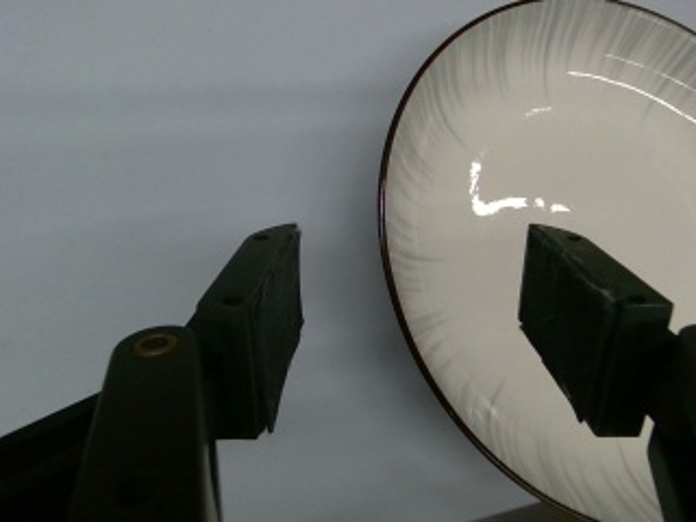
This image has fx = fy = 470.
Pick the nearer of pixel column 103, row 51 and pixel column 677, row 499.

pixel column 677, row 499

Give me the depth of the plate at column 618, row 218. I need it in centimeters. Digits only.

17.6

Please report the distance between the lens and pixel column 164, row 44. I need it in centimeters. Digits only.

17.1

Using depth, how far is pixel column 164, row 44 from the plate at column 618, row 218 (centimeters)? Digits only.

18.1

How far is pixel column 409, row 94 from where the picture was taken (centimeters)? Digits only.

14.2

